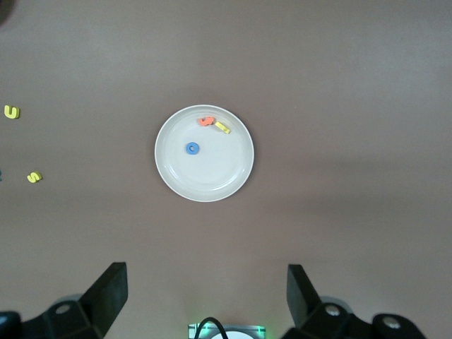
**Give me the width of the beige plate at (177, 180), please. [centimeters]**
19.8 centimeters

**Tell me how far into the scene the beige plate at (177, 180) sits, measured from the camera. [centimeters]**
57.9 centimeters

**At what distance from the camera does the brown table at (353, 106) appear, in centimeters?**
54.0 centimeters

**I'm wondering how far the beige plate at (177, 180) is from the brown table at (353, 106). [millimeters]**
387 millimeters

